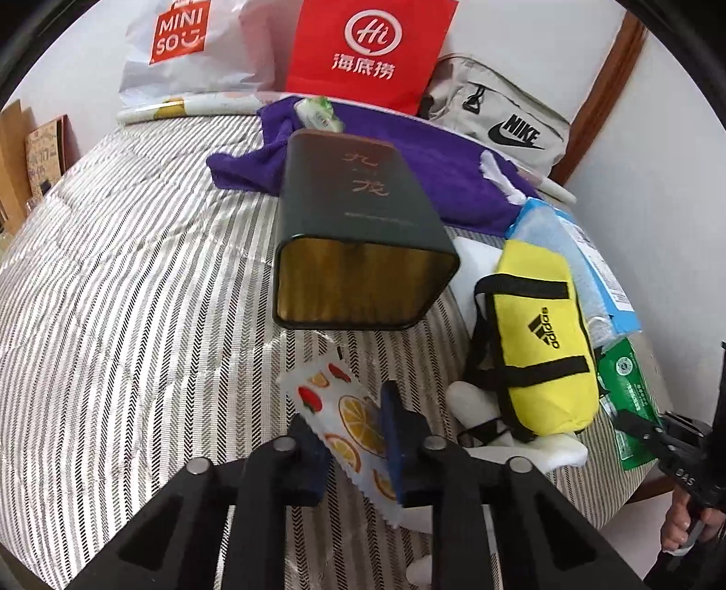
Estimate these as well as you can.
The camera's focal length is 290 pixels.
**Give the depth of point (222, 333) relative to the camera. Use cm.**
13.1 centimeters

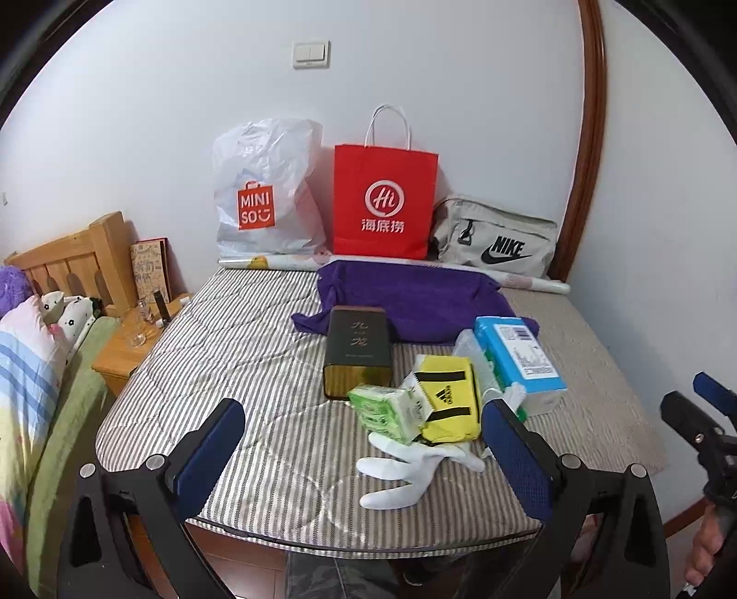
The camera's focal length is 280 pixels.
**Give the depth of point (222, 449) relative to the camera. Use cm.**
8.2 centimeters

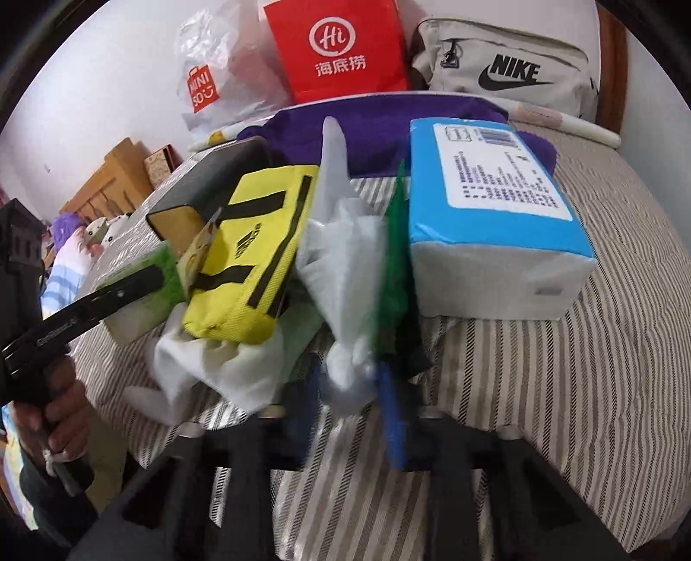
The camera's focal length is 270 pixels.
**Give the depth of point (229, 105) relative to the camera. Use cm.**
39.1 centimeters

